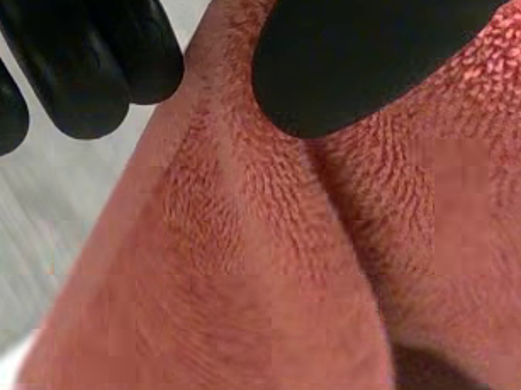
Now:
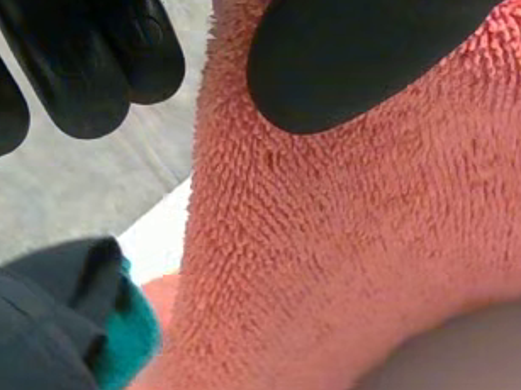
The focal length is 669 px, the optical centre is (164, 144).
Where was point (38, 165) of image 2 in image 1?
out of view
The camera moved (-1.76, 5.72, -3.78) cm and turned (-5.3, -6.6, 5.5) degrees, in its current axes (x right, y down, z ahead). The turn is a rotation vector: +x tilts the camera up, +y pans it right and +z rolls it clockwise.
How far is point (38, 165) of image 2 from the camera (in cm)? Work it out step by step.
Match in image 1: out of view, so can't triangulate
Depth by eye ~ 65.4 cm
